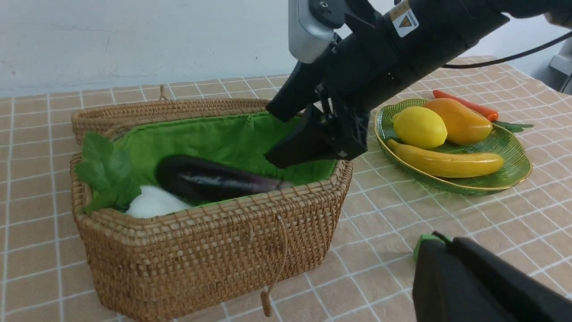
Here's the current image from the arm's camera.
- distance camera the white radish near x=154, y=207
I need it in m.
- 0.356 m
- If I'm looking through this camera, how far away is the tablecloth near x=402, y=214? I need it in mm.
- 537 mm
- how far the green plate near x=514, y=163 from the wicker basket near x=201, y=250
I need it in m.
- 0.508 m
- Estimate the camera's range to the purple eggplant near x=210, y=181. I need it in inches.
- 16.4 in
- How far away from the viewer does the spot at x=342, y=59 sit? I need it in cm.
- 31.4 cm
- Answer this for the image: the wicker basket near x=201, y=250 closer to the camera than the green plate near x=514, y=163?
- yes
